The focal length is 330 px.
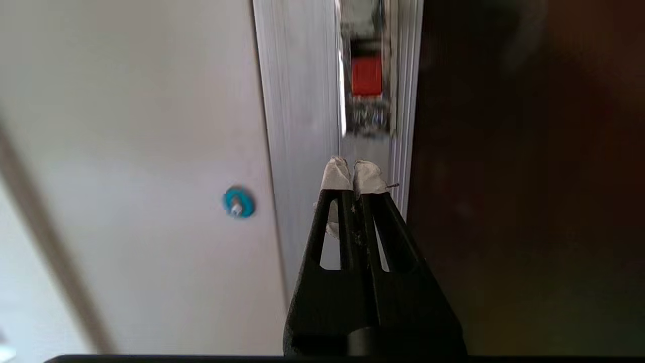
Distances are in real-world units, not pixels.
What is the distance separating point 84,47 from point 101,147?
0.15m

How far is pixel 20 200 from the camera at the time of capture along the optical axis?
630mm

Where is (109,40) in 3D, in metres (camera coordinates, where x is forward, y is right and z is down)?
(0.417, -0.275, -0.184)

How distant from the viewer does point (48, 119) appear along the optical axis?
1.689ft

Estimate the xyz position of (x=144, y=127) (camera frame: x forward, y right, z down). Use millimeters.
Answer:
(465, -255, -78)

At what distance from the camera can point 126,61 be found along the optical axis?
42.5cm

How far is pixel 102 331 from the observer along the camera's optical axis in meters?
0.82

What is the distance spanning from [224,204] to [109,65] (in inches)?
9.62

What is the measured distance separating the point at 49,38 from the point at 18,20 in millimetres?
48

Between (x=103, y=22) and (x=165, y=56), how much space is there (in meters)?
0.09

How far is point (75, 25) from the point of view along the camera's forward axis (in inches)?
16.58

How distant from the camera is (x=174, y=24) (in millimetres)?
385

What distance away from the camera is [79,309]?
76.5 centimetres

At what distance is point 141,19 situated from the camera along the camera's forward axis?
15.45 inches

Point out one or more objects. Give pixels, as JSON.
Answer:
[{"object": "small red-marked latch", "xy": [366, 76]}]
